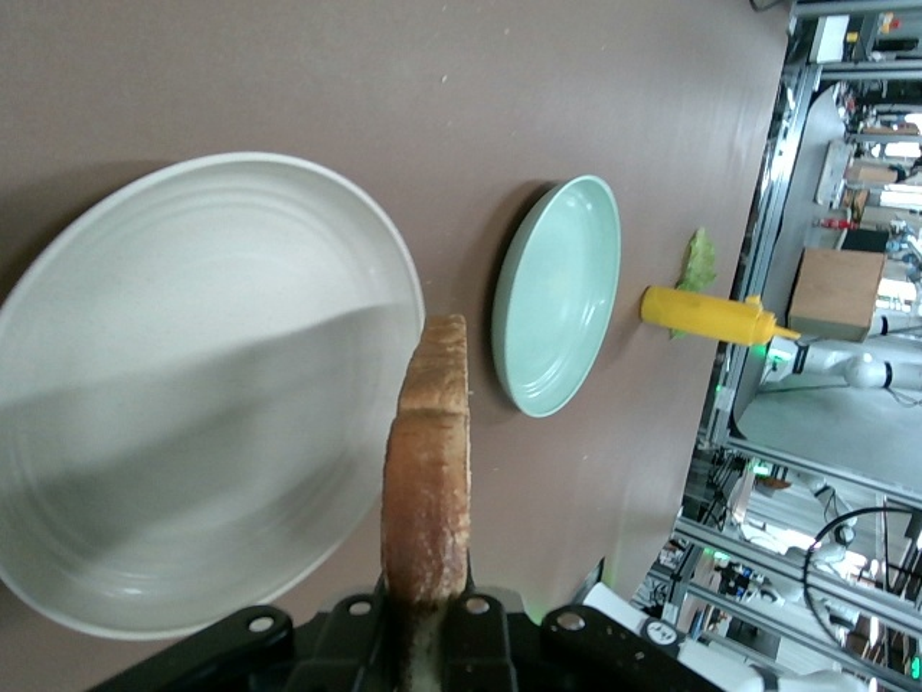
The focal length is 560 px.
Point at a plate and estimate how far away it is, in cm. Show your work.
Position in the image: (558, 274)
Endpoints: (531, 416), (578, 178)
Apparent size = sqrt((578 - 531)**2 + (416 - 178)**2) = 243 px
Physical size ~ 19.4 cm
Depth = focal length * physical size / apparent size = 560 * 19.4 / 243 = 44.7 cm
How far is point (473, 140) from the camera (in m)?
0.35
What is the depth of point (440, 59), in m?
0.31
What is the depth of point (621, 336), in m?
0.69
